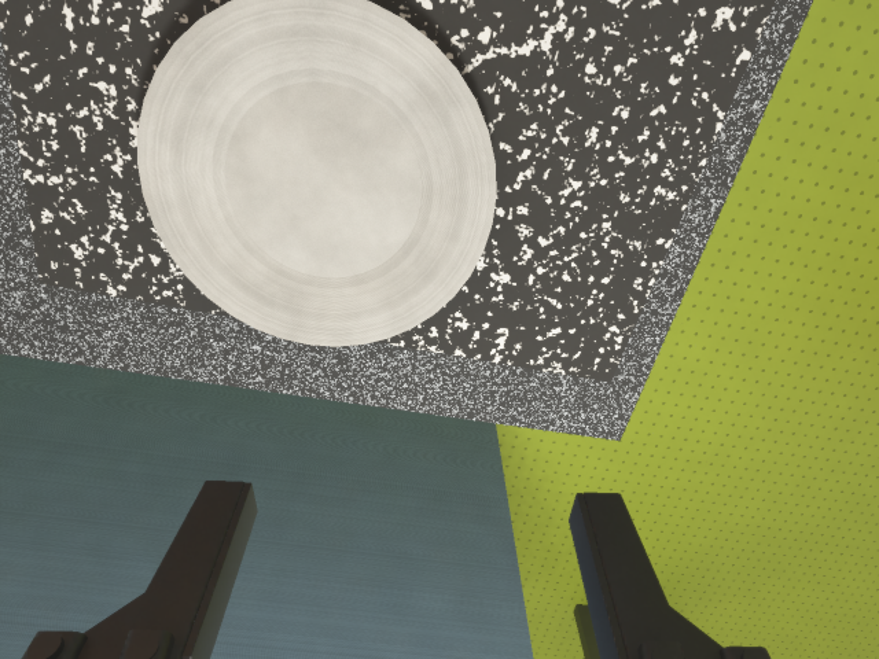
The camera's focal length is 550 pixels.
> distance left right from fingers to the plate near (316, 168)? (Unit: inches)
About 3.0 in left.
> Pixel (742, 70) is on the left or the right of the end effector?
Pretty sure it's right.
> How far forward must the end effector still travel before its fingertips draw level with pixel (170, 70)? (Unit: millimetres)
Pixel (170, 70) is 271 mm ahead.
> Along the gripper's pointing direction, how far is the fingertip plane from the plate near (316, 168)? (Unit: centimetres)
28.1 cm ahead.
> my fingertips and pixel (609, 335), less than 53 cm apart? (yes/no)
yes
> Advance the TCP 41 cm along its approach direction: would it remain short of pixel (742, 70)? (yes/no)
no
